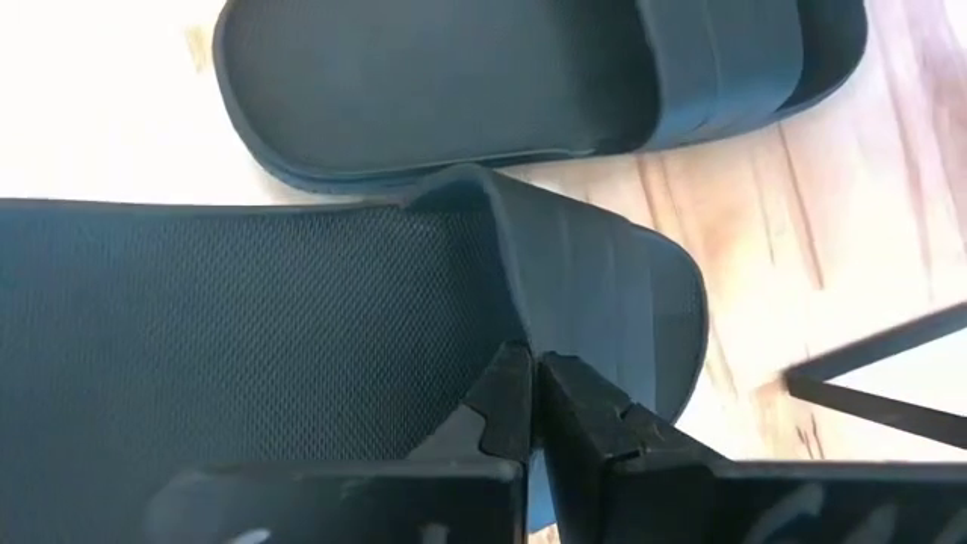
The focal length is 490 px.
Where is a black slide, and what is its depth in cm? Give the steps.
Pixel: (384, 89)
Endpoints: (222, 95), (825, 95)
Span in pixels = 825 - 222 = 603 px
True span ≈ 22.6 cm
Depth = focal length * true span / span in pixels = 490 * 22.6 / 603 = 18.4 cm
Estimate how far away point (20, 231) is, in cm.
13.8
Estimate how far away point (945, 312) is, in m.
0.231
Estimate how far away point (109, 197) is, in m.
0.172
